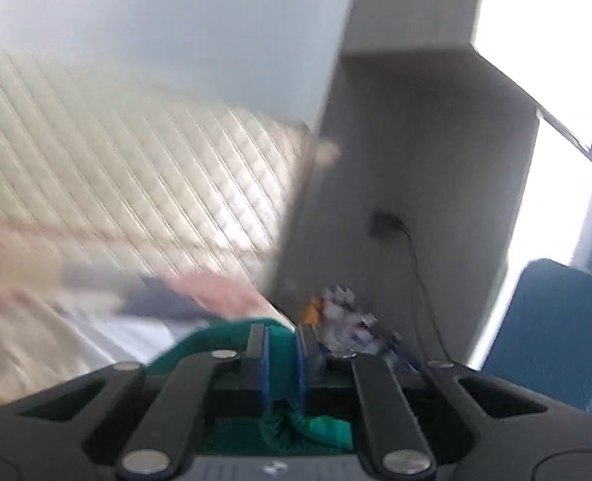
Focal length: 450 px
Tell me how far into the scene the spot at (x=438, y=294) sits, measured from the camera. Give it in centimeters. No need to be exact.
128
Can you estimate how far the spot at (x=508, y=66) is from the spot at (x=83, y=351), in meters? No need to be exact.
1.04
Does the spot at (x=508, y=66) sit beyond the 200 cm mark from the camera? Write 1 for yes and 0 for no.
0
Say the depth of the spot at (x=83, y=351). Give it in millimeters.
558
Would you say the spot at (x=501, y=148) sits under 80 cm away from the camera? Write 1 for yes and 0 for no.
0
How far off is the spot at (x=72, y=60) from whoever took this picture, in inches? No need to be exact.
36
